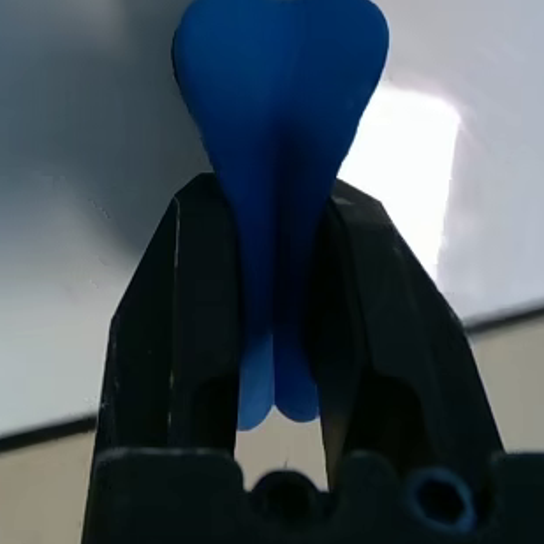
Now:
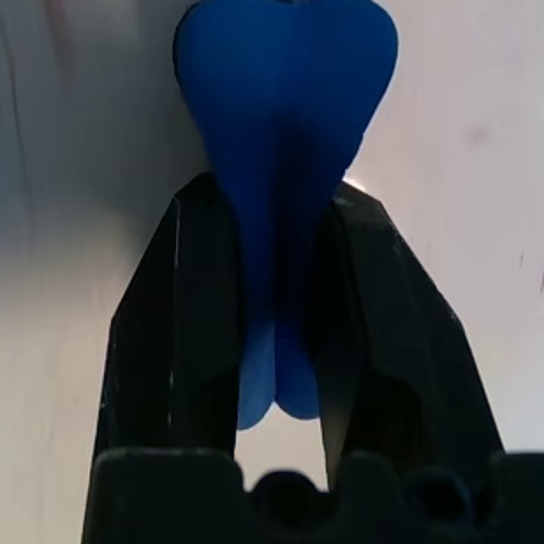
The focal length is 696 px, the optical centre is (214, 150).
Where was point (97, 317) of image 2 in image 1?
out of view
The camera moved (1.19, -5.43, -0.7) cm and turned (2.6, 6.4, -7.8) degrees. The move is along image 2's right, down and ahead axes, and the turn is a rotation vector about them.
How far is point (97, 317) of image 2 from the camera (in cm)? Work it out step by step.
Same point in image 1: out of view, so can't triangulate
Depth ≈ 13.0 cm
